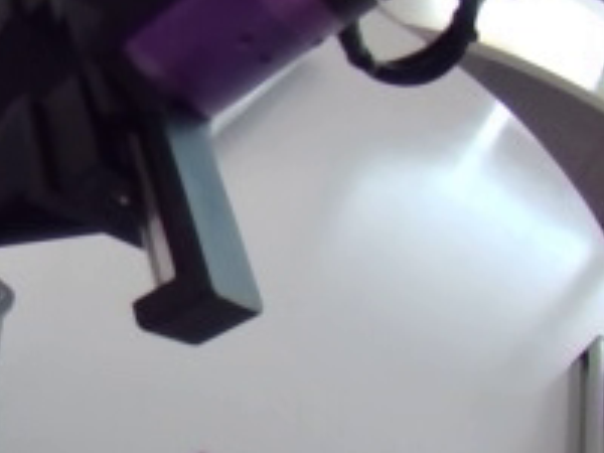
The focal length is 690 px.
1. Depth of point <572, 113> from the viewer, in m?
2.082
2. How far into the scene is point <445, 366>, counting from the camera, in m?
0.465
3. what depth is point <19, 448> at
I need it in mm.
293
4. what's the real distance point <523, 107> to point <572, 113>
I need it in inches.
6.6
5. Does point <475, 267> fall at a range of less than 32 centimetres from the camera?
nope
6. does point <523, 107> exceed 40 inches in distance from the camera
yep
